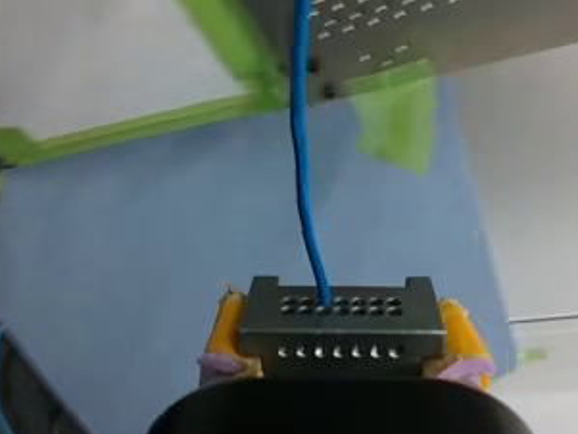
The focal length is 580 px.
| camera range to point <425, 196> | 68 cm |
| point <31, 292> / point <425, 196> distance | 53 cm |
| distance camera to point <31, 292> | 80 cm |
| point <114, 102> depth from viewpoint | 55 cm |
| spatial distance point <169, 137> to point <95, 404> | 46 cm |
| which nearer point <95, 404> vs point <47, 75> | point <47, 75> |
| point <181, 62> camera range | 49 cm |
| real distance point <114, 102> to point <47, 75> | 6 cm |
